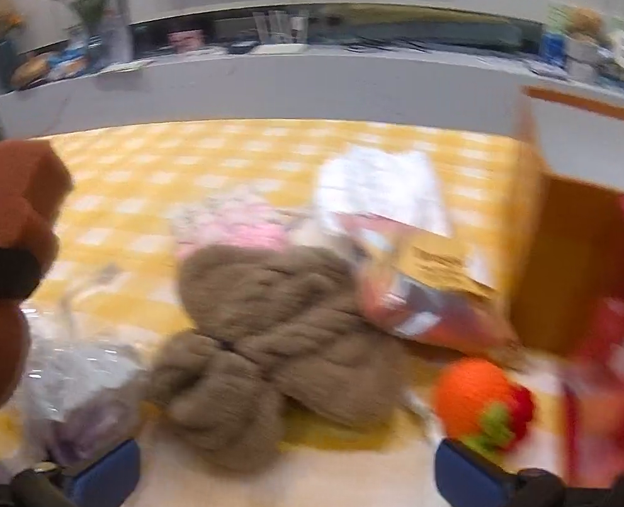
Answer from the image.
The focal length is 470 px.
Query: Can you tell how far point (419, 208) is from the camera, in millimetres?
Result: 324 mm
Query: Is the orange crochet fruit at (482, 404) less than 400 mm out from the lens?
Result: yes
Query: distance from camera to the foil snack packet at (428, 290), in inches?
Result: 9.2 in
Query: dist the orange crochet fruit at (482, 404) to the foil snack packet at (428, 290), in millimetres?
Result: 63 mm
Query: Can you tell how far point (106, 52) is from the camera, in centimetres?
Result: 200.7 cm
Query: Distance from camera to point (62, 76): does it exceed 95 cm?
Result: yes
